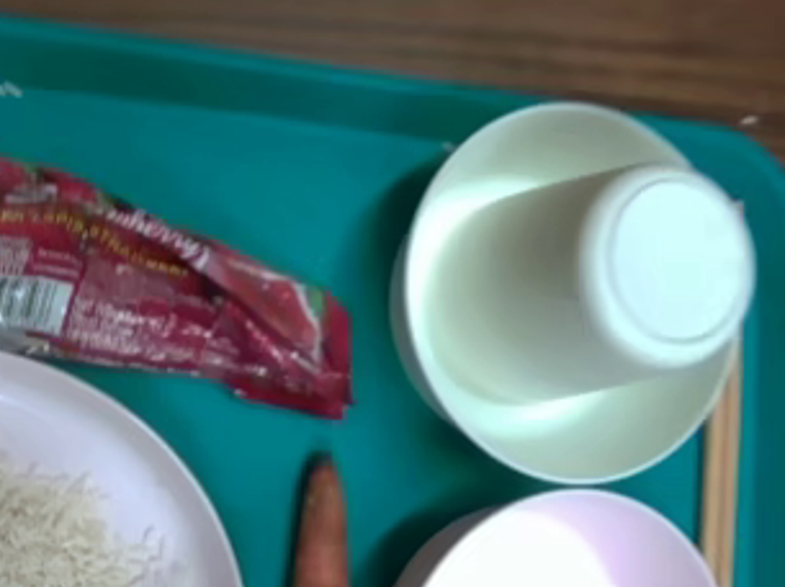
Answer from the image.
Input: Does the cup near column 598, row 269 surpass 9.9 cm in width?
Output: no
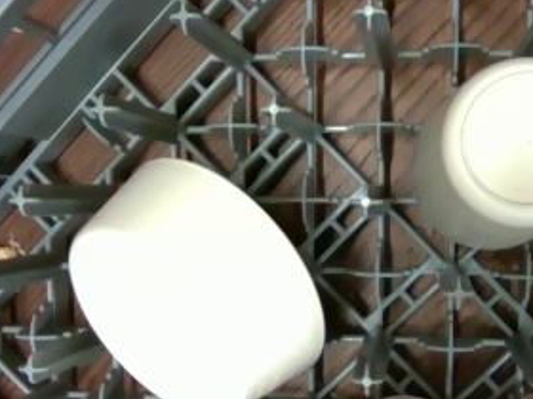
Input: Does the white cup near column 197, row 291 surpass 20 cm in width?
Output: no
